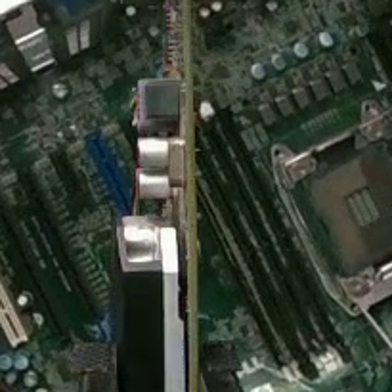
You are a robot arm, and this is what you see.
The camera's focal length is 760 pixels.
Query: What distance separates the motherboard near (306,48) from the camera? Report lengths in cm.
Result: Looks like 41.1 cm.
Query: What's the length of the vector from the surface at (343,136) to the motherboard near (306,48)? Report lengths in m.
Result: roughly 0.052 m
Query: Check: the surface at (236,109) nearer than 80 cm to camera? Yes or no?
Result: yes
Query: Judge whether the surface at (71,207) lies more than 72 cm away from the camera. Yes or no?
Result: no
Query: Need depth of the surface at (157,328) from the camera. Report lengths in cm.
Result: 13.6 cm or so.
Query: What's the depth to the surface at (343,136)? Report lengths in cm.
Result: 42.1 cm, roughly.
